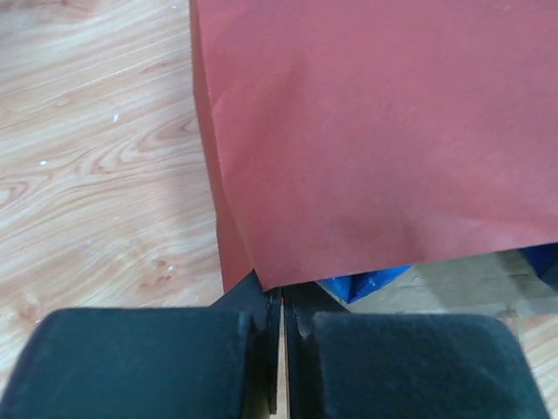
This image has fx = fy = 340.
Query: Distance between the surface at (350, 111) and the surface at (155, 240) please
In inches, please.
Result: roughly 7.1 in
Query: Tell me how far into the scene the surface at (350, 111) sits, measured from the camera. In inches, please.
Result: roughly 4.8 in
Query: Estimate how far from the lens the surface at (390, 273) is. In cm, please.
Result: roughly 18.7 cm
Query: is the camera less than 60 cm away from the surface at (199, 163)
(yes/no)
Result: yes
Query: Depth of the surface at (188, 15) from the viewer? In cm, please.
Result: roughly 31.3 cm
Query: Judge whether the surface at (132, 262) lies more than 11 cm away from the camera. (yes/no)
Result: yes
